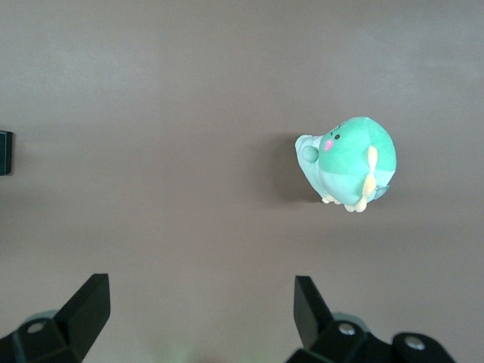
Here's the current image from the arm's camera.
Looking at the image, how far left or right of the fingertips is the plush dinosaur? Roughly is fine. Write numbers in words.
eighteen centimetres to the right
Up or down from the gripper's aim in the wrist cam: how far to the plush dinosaur? Roughly is fine. Write numbers in words.
four centimetres up
How far forward along the gripper's pointing direction does the plush dinosaur sit relative to the gripper's fingertips? Roughly is fine. Write numbers in words.
twenty-six centimetres
